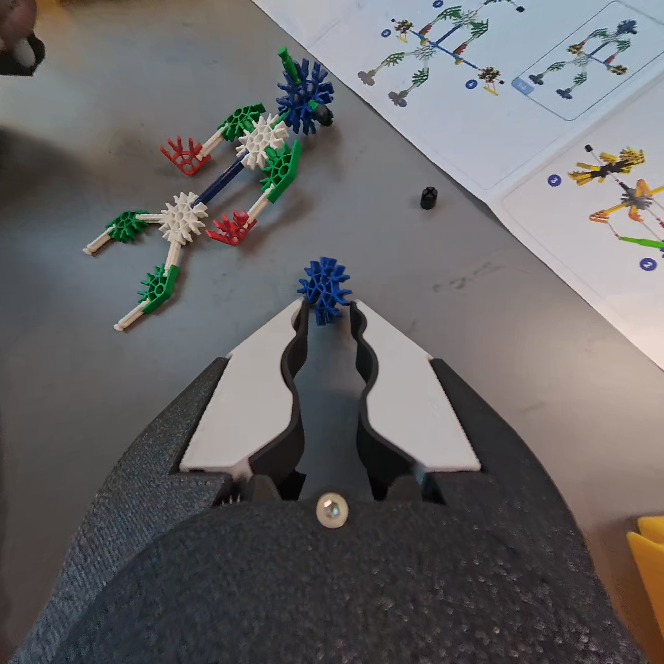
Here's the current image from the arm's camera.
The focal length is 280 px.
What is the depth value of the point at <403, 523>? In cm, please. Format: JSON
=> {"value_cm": 5.0}
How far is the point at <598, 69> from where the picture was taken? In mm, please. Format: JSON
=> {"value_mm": 160}
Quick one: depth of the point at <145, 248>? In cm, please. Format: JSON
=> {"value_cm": 20.9}
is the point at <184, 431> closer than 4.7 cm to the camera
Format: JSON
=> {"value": false}
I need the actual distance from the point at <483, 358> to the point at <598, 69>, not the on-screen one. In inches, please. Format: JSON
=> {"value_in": 7.1}
